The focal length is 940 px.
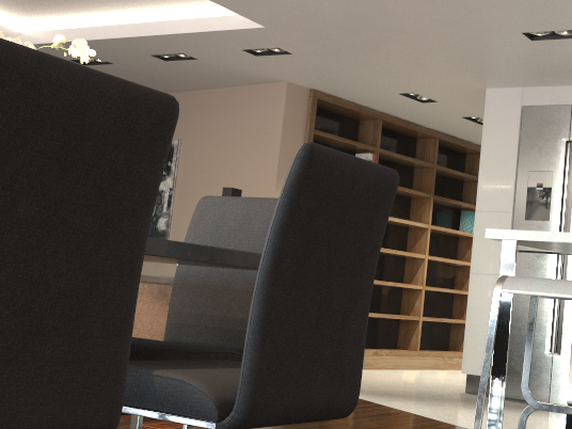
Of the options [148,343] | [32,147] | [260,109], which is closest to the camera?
[32,147]

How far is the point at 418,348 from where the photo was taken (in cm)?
962

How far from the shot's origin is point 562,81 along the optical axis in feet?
23.2

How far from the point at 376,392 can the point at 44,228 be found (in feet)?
18.8

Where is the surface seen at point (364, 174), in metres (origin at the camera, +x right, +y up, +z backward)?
(0.17, 0.08, -1.99)

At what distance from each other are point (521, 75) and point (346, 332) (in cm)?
544

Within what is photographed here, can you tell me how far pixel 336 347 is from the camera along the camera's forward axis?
2022 mm

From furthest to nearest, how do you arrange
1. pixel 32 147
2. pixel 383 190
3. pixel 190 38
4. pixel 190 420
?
pixel 190 38 → pixel 383 190 → pixel 190 420 → pixel 32 147

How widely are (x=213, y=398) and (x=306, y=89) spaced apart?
681 centimetres

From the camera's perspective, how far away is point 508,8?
5.54 metres

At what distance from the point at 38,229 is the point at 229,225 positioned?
1699 mm

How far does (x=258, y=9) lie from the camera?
6.30m

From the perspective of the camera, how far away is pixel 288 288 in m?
1.88

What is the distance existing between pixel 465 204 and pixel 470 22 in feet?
14.5

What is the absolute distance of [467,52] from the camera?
6.64 metres

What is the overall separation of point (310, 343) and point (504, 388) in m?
1.90

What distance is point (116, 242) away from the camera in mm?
1525

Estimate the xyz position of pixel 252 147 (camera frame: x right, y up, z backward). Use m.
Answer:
(-0.29, 0.60, -8.56)

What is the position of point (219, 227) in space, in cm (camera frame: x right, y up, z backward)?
(-21, -4, -312)

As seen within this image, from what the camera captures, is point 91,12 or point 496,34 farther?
point 91,12

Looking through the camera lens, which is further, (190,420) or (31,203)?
(190,420)

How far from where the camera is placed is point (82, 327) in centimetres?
149

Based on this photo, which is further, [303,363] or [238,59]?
[238,59]
